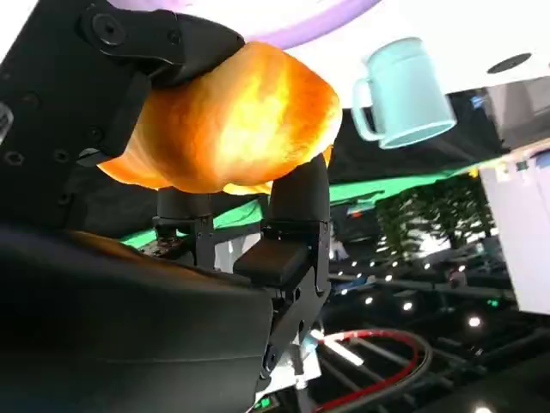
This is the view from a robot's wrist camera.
Quick check: how far is pixel x=424, y=49 from pixel x=347, y=389? Give it in metres. 4.82m
Quick check: how far is pixel x=425, y=27 from pixel x=413, y=382? Give it in metres. 4.25m
Quick check: how far is pixel x=350, y=292 from pixel x=485, y=322? Give it in metres. 1.79m
please estimate depth for pixel x=350, y=292
Give it in metres. 5.16m
I'm checking: pixel x=347, y=389 further than 8m from the camera? (Y/N) N
